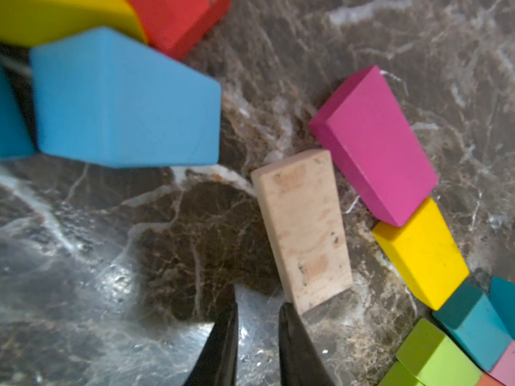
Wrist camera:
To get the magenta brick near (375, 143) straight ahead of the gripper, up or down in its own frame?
Go up.
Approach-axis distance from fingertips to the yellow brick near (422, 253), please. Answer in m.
Looks like 0.020m.
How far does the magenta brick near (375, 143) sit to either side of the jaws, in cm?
That's 4.7cm right.
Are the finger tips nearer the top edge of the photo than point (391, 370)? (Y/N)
Y.
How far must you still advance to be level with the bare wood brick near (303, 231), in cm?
Looks like 0.7cm.
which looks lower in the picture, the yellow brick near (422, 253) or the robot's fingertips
The robot's fingertips are lower in the picture.
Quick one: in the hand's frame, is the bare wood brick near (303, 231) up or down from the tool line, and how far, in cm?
It's 3.7cm up.
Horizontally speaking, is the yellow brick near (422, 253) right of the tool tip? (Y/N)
Y.
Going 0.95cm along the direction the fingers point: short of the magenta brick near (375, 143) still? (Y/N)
Y.
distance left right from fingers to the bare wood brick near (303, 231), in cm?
About 1.8cm right, I think.
